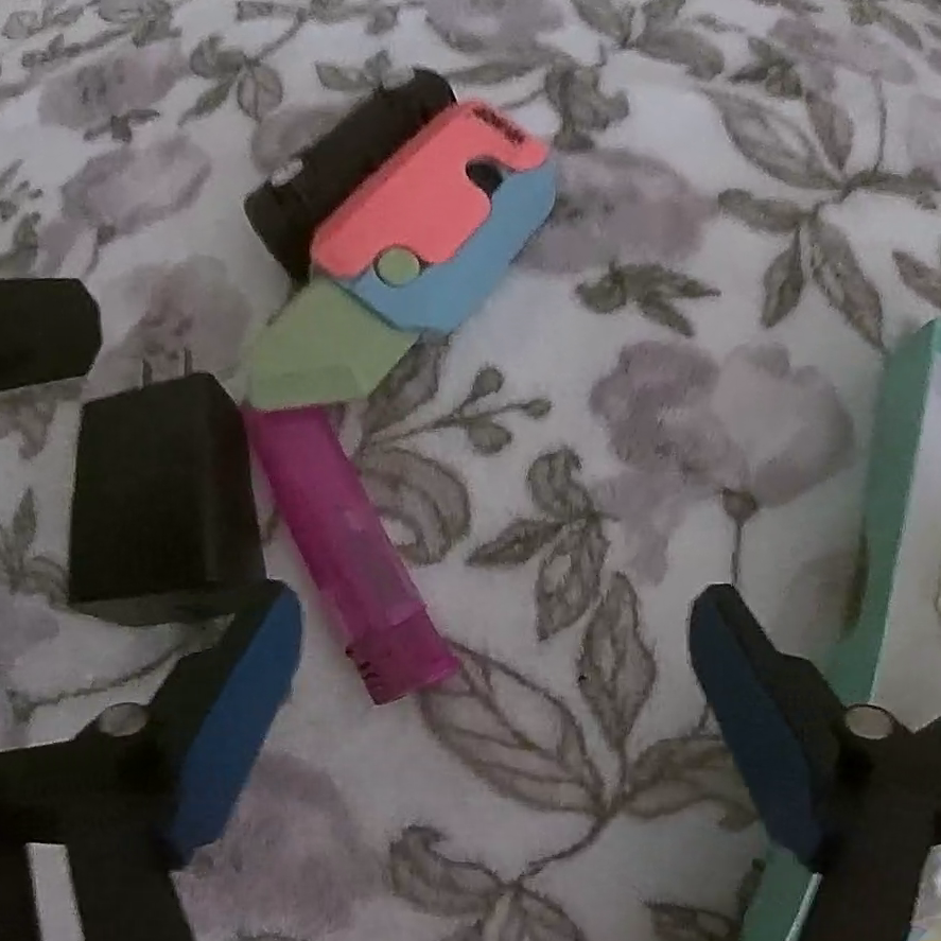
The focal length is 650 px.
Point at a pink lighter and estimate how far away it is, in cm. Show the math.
Pixel: (356, 569)
Endpoints: (305, 563), (381, 523)
Size in pixels = sqrt((381 - 305)^2 + (563 - 523)^2) = 86 px
Actual size ≈ 1.9 cm
Depth = focal length * actual size / size in pixels = 650 * 1.9 / 86 = 14.4 cm
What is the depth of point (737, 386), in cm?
16.3
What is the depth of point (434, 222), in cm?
16.0
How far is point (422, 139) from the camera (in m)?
0.166
